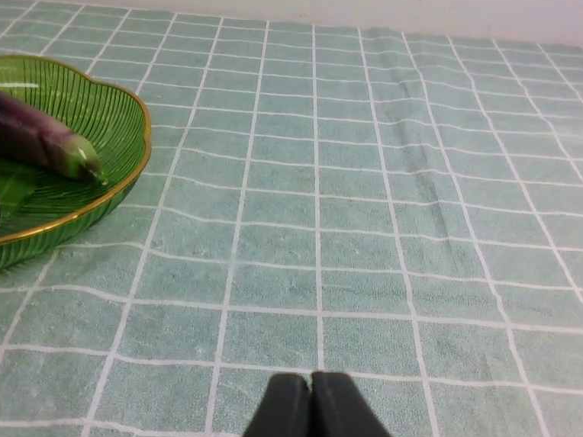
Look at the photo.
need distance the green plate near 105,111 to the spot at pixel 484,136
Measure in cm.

About 28.8cm.

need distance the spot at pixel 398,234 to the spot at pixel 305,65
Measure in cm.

About 28.4cm.

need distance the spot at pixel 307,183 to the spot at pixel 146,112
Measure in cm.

About 11.3cm.

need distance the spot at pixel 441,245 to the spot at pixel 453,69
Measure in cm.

About 31.7cm.

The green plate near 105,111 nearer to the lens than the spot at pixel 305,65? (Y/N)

Y.

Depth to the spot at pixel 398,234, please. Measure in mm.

About 417mm.

